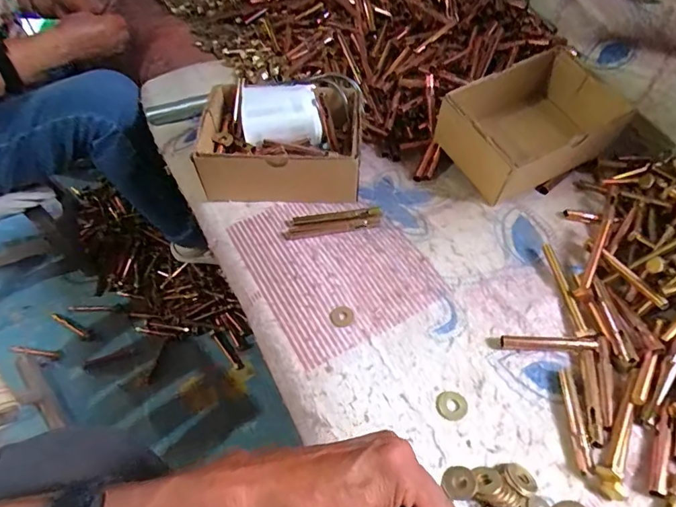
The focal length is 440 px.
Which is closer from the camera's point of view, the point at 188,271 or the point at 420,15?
the point at 420,15

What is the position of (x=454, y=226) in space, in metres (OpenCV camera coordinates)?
(0.133, -0.031, 0.497)

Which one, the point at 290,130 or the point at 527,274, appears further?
the point at 290,130

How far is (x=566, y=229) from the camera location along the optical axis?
50.2 cm

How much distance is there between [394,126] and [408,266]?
21.1 centimetres

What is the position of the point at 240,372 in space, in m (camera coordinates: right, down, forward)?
(-0.203, 0.247, 0.913)

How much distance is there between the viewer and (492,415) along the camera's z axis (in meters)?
0.371

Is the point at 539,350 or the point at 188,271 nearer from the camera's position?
the point at 539,350

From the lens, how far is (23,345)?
95.0cm

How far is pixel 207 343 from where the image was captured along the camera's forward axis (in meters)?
0.959

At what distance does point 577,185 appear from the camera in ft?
1.795

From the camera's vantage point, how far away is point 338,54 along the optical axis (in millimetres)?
656

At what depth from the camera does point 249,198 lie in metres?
0.526

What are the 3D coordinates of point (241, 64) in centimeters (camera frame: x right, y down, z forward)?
(-15.1, -29.6, 68.3)

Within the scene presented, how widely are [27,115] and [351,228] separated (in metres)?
0.534

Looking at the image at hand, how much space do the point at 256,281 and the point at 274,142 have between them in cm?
15.8

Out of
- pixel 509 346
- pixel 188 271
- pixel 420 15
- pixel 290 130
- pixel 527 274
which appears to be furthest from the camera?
pixel 188 271

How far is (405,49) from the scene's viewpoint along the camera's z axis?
0.613 m

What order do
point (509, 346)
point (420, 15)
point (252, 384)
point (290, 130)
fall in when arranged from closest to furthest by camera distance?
point (509, 346)
point (290, 130)
point (420, 15)
point (252, 384)

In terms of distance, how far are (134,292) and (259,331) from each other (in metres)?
0.725

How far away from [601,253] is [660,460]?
0.194m

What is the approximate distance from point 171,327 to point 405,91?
0.709m

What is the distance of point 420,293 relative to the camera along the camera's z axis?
449 millimetres
